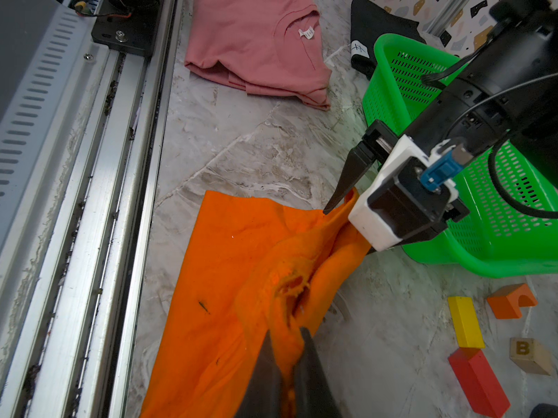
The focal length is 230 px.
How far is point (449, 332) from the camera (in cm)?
31.4
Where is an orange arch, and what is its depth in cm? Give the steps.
Position in the image: (511, 300)
Opposite edges: (493, 313), (531, 290)
Apparent size = √((531 − 493)² + (313 − 290)²) = 44 px
Physical size ≈ 6.6 cm
Distance = focal length × physical size / apparent size = 230 × 6.6 / 44 = 34.5 cm
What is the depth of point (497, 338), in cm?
33.7
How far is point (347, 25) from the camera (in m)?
0.562
